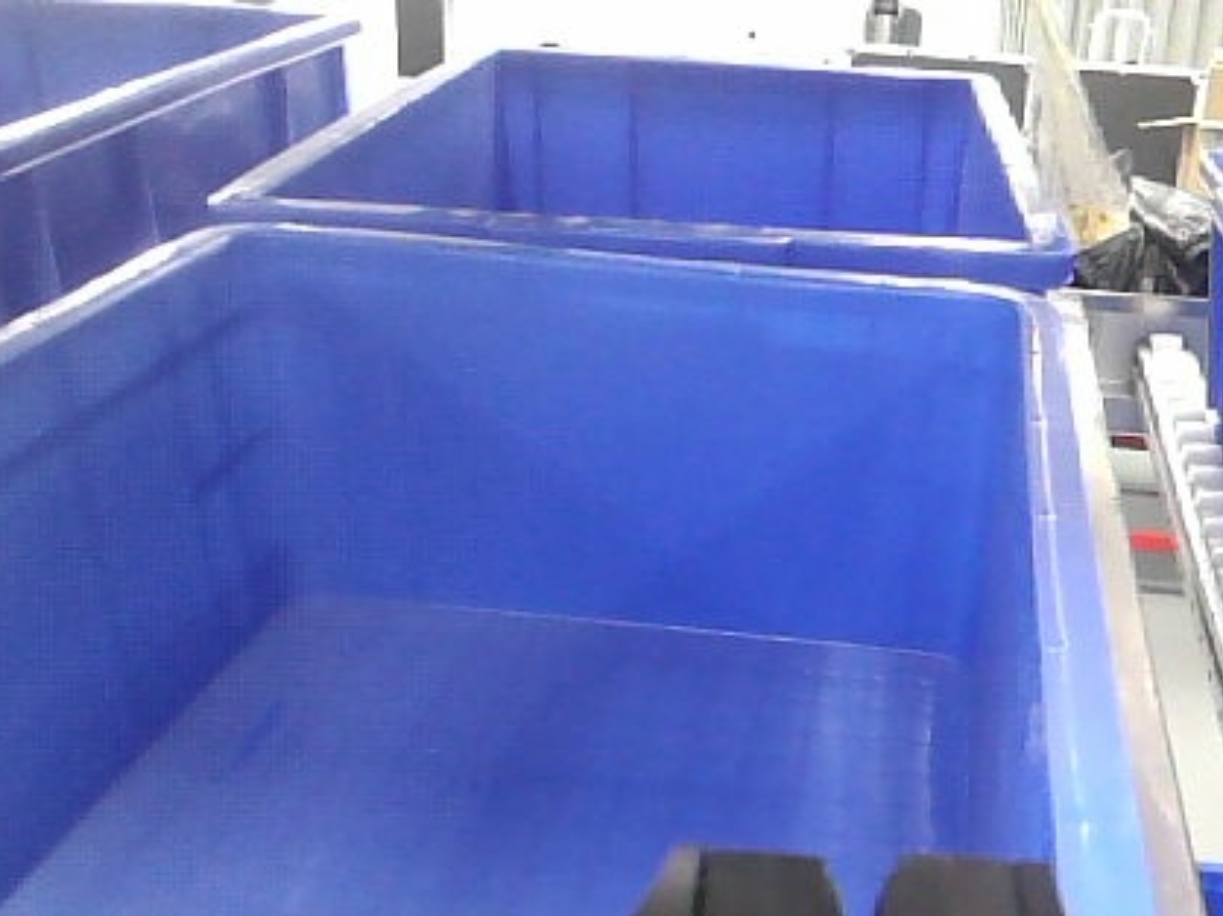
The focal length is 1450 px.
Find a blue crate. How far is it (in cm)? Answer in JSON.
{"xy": [814, 168], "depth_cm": 101.1}
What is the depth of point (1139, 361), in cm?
106.3
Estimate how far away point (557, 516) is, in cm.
60.3
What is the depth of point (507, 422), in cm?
58.4
